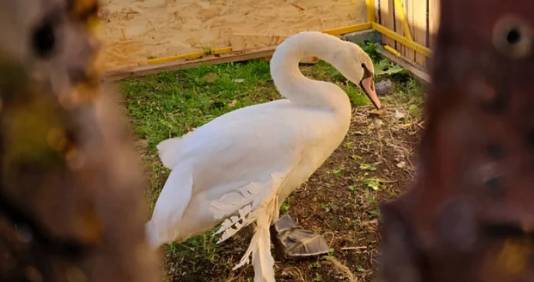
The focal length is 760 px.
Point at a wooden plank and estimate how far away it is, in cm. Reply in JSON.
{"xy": [188, 64], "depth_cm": 334.9}
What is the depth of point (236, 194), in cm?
199.8
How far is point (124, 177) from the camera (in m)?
1.094
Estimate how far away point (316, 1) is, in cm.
344.0
